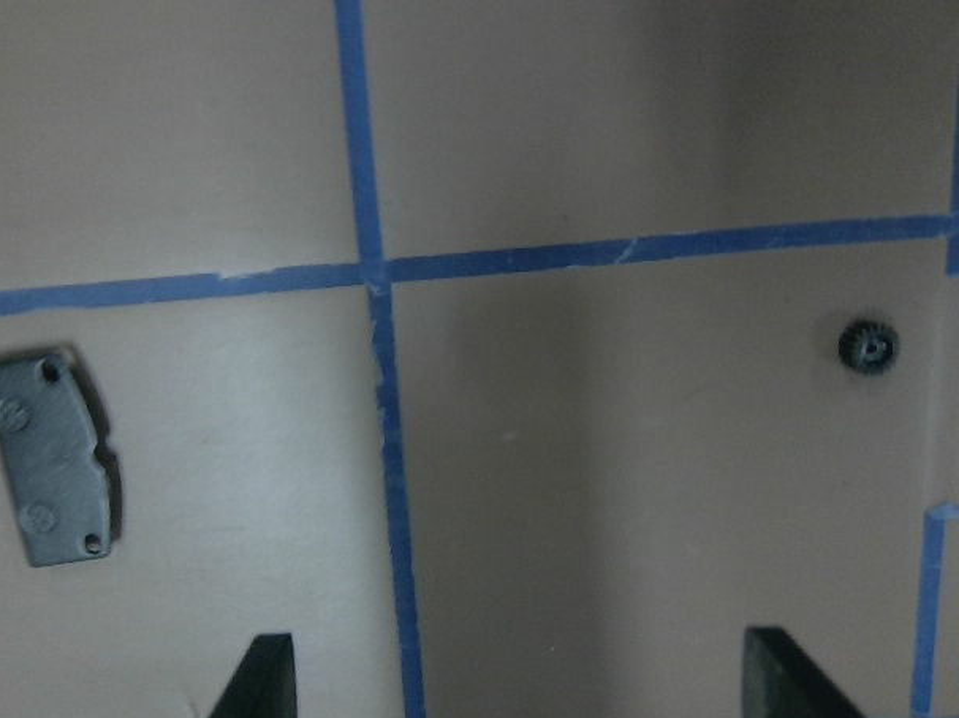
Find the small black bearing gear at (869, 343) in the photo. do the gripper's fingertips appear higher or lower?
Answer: lower
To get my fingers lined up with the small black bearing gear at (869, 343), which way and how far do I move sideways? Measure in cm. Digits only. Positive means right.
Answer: +16.0
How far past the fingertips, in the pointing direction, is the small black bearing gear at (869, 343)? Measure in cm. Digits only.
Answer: 15.1
